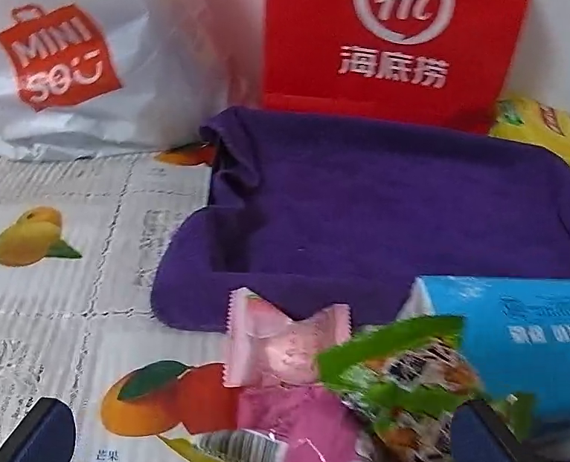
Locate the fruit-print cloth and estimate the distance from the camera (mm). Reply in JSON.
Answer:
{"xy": [11, 351], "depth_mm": 230}

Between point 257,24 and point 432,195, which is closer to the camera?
point 432,195

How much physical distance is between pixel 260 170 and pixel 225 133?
4.4 cm

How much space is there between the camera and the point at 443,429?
0.137 meters

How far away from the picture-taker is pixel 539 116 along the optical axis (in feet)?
1.513

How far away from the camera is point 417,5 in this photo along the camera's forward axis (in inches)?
13.43

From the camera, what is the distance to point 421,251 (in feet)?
1.067

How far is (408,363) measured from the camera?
0.156 m

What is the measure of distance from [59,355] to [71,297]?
0.045 m

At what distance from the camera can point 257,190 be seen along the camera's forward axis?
0.359 m

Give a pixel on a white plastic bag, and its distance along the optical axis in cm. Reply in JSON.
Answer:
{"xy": [47, 3], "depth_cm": 27.1}

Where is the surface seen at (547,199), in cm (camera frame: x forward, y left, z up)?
(39.0, -25.3, 3.5)

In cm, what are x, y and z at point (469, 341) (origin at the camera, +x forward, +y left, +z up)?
(19.7, -8.6, -5.0)

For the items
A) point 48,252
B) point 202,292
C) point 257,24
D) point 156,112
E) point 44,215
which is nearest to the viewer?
point 202,292

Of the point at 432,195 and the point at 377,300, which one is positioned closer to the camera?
the point at 377,300

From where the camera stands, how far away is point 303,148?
0.408 m

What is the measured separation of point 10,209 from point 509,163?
1.515ft

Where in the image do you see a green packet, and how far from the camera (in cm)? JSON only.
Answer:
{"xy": [406, 381], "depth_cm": 14.9}

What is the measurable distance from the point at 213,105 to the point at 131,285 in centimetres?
19.3

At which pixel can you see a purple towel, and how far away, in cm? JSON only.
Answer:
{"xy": [384, 202], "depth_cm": 36.7}

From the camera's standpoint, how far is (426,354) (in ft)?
0.523
